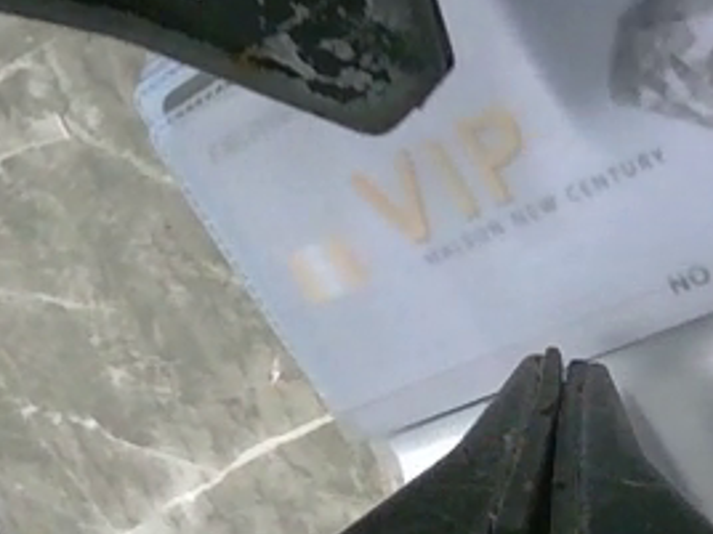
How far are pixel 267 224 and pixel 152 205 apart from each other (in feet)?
0.168

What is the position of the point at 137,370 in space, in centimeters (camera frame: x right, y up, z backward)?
(-3.9, -1.9, -23.0)

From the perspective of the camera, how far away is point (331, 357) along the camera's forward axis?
17.6cm

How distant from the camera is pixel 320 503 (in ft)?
0.696

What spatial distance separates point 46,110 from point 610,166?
12.4 centimetres

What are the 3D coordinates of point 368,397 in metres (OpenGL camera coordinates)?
(0.002, -0.019, -0.175)

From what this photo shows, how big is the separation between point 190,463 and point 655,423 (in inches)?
4.21

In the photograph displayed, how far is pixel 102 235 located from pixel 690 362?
0.122 metres

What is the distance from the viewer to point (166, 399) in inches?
8.96

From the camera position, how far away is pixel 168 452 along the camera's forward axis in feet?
0.757

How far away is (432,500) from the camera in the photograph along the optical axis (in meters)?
0.096

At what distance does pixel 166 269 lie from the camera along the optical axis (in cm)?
21.9

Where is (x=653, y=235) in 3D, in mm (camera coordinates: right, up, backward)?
(36, 4, -139)

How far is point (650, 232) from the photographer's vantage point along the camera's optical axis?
5.46 inches

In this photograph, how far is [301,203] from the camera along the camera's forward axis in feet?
0.544

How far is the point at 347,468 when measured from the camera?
0.206m
